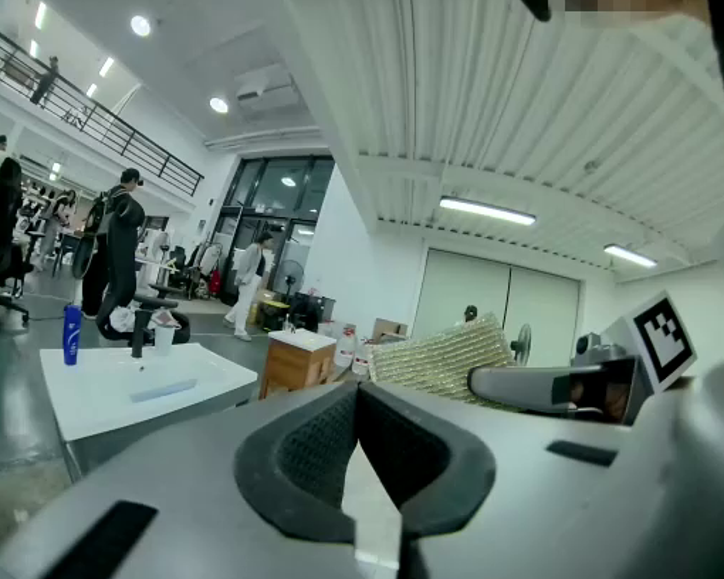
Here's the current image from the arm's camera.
### Give me the depth of the plate at column 163, row 390.
1. 0.49 meters 2. 0.31 meters
1

### Looking at this photo, what's the depth of the scrubber at column 440, row 351?
1. 0.13 meters 2. 0.09 meters 3. 0.19 meters 4. 0.26 meters
3

### How far from the camera would you say the point at column 267, row 134 is?
1. 7.12 meters 2. 11.27 meters 3. 4.50 meters
3

### What's the range from the camera to the point at column 168, row 308?
1. 1.49 meters 2. 0.92 meters
2

### Pick the nearer of the point at column 188, row 189 and the point at column 415, row 342.
1. the point at column 188, row 189 2. the point at column 415, row 342
2

### Measure how far the point at column 415, row 342 and the point at column 188, row 189 are from each other.
1. 3.46 meters 2. 7.39 meters
2

### Kindly provide the distance between the plate at column 163, row 390 and the scrubber at column 440, row 351.
1. 0.19 meters 2. 0.79 meters 3. 0.30 meters 4. 0.49 meters
2

